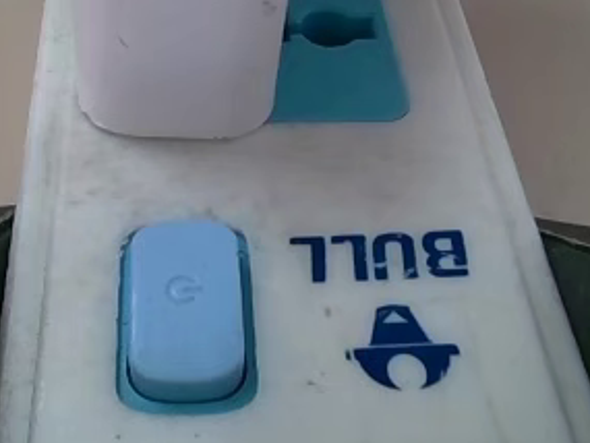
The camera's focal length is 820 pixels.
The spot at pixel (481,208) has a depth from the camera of 9.2 centimeters.
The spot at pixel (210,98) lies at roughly 8.9 centimeters from the camera.
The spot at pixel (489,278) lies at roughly 8.7 centimeters from the camera.
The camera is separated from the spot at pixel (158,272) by 7.9 centimeters.
